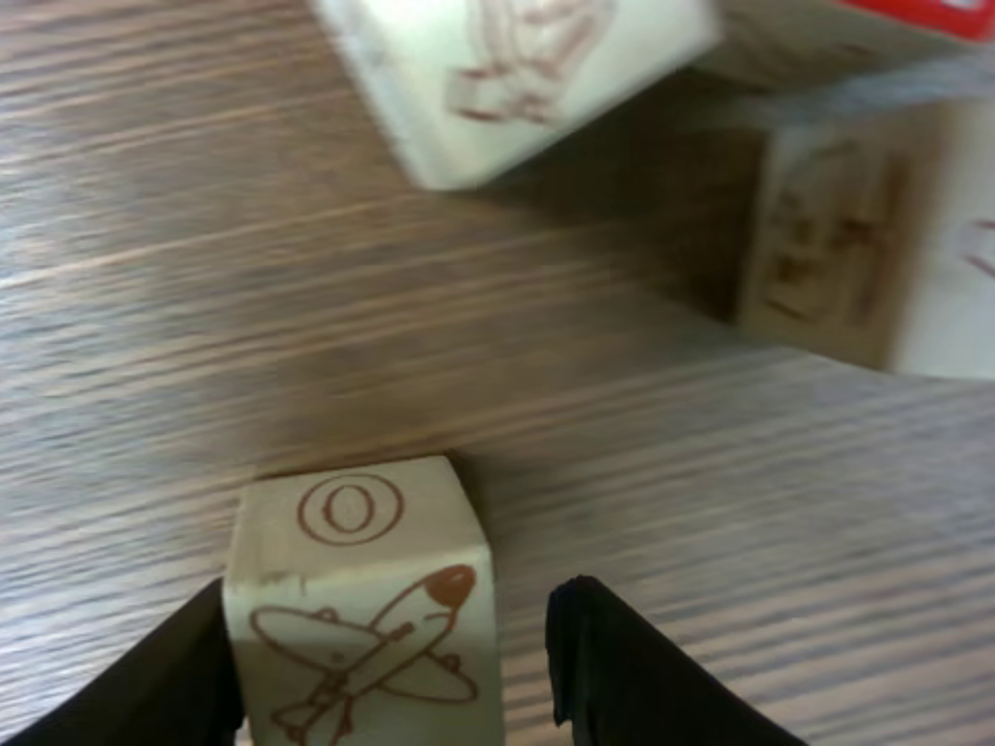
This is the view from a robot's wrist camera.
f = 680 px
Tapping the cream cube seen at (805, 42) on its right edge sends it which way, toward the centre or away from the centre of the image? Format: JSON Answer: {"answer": "toward the centre"}
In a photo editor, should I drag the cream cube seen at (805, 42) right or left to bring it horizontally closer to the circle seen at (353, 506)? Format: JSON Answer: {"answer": "left"}
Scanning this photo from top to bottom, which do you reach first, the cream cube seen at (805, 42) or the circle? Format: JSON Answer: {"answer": "the cream cube"}
